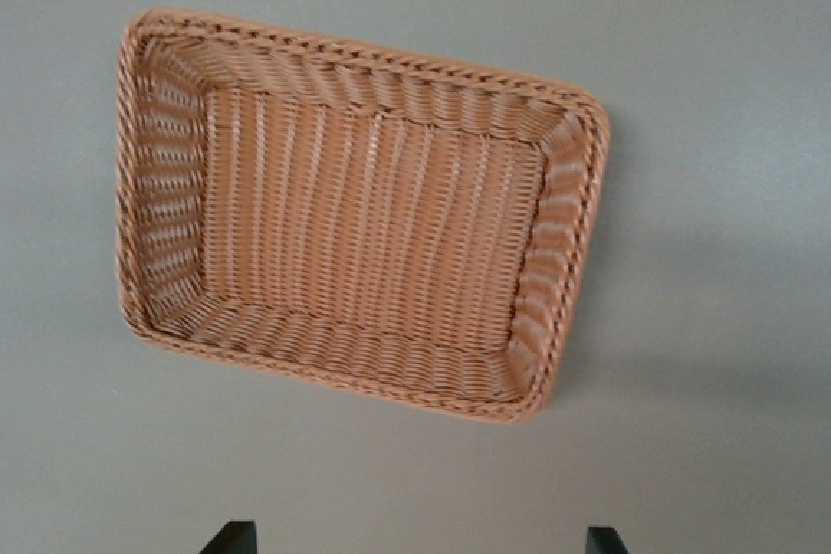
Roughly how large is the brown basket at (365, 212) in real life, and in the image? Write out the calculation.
True size: about 34.6 cm
Opposite edges: (117, 172), (584, 263)
Size in the image = sqrt((584 - 117)^2 + (263 - 172)^2) = 476 px
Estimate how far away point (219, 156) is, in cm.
45.1
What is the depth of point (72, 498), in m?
0.570
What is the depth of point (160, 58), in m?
0.396
